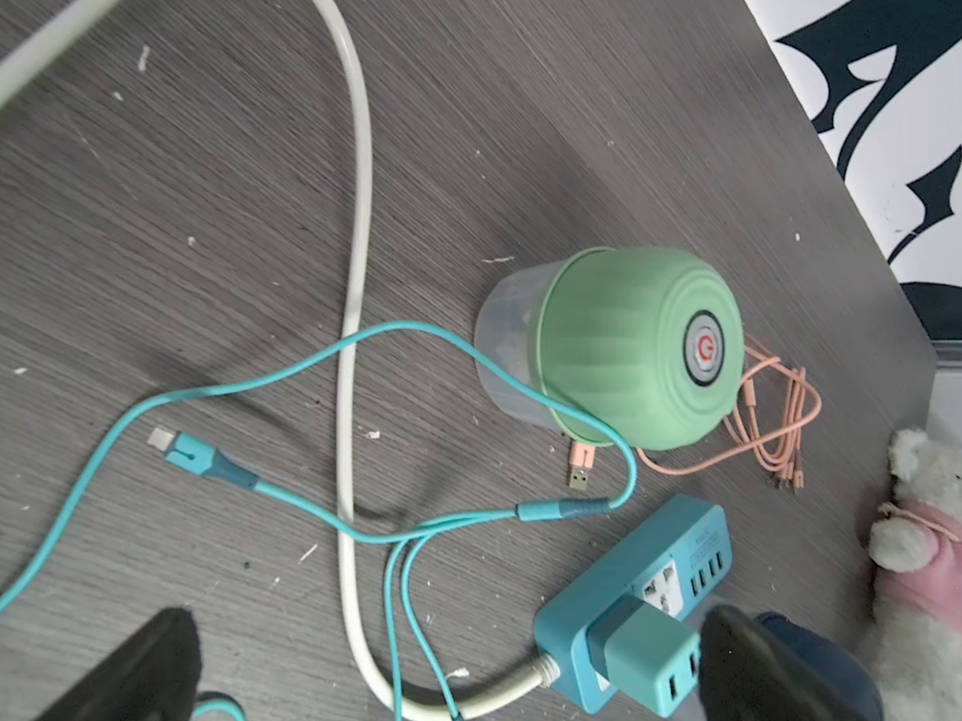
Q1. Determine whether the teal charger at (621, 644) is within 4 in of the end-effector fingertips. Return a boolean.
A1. false

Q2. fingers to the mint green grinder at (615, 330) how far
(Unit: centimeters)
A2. 14.1

